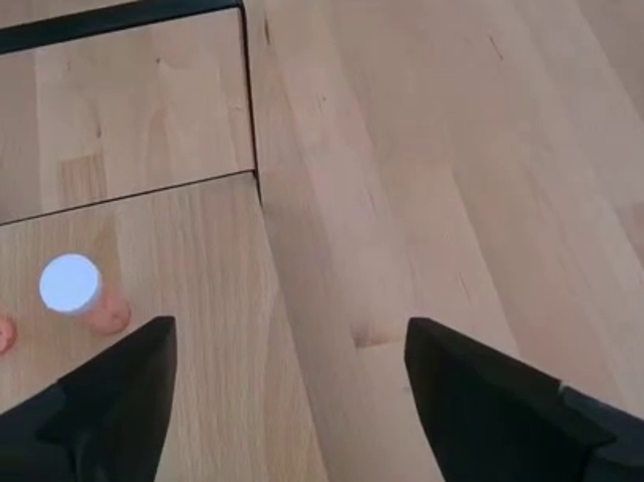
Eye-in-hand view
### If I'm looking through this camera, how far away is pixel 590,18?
It's roughly 421 mm from the lens.

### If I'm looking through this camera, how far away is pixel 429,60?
It's roughly 398 mm from the lens.

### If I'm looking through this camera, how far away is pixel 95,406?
It's roughly 61 mm from the lens.

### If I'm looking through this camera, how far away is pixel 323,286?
It's roughly 329 mm from the lens.

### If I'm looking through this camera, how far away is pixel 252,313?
It's roughly 274 mm from the lens.

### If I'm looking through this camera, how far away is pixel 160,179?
It's roughly 349 mm from the lens.

